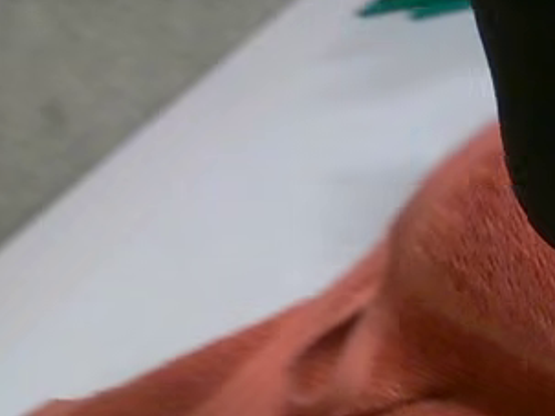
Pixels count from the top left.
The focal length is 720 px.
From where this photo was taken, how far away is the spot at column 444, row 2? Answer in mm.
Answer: Around 649 millimeters.
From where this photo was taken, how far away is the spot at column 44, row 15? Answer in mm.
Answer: Around 693 millimeters.
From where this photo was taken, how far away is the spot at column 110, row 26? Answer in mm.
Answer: Around 749 millimeters.
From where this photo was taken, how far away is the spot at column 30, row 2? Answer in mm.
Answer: Around 680 millimeters.
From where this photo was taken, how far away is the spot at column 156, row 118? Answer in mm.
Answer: Around 790 millimeters.
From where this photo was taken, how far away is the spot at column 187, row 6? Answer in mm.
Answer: Around 821 millimeters.
